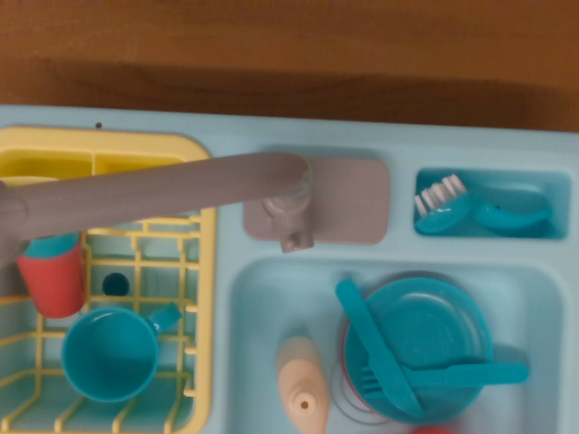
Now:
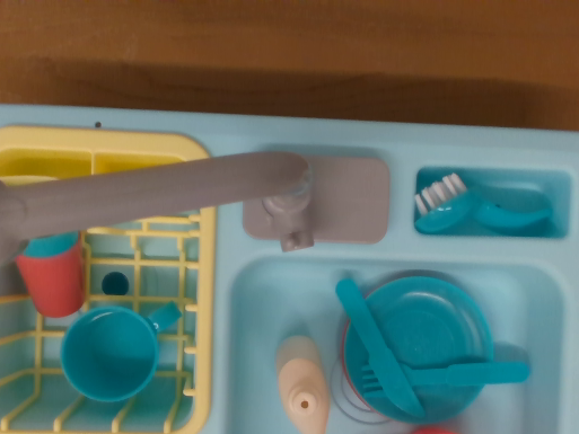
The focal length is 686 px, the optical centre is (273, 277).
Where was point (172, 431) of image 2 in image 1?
[172, 431]
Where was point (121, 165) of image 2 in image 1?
[121, 166]
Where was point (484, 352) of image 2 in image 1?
[484, 353]
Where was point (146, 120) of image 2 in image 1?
[146, 121]
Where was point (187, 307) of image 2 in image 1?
[188, 308]
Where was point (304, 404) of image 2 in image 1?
[304, 404]
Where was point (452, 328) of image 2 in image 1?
[451, 329]
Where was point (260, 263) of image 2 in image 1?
[260, 264]
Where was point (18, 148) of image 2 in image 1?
[19, 149]
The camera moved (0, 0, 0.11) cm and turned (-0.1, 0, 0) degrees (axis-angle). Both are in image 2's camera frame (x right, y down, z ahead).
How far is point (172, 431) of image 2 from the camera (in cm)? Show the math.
In image 1: (172, 431)
Lens distortion: small
Corrected for the turn = (172, 431) rotated by (0.1, 0, 0) degrees = (172, 430)
Parallax in y = 430 − 431 = -1 px, too small to triangulate
Depth by eye ≈ 41.2 cm
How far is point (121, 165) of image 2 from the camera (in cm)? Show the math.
In image 1: (121, 166)
Lens distortion: small
Corrected for the turn = (121, 166) rotated by (0.1, 0, 0) degrees = (121, 165)
Parallax in x = 121 − 121 = 0 px, too small to triangulate
Depth by eye ≈ 42.8 cm
